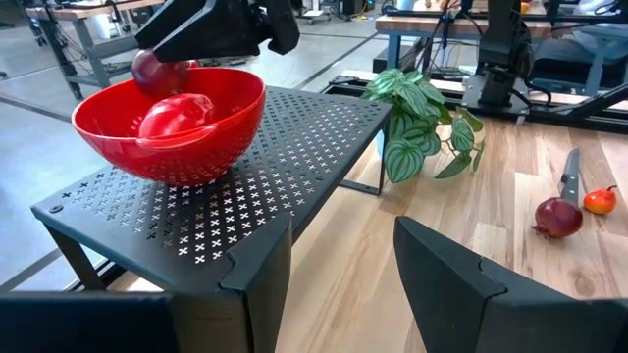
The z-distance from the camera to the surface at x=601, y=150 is 54.7cm.
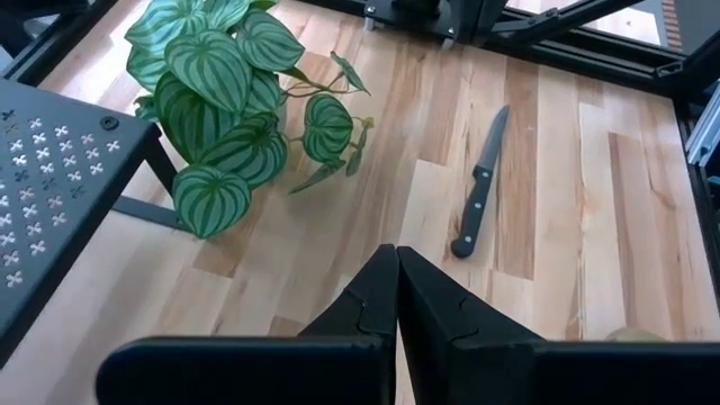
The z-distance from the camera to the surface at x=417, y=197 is 37.1cm.
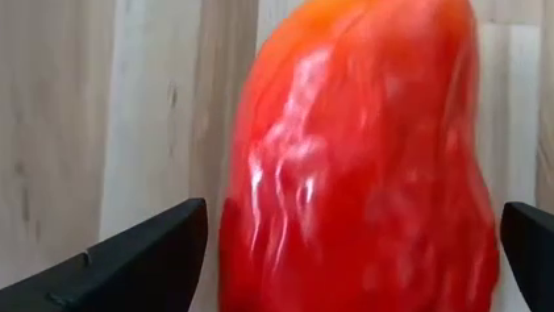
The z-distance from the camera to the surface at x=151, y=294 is 8.2cm.
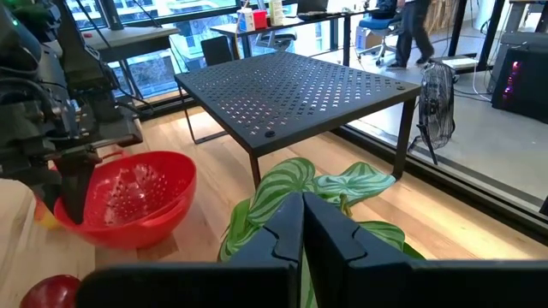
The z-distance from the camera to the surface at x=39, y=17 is 29.9cm.
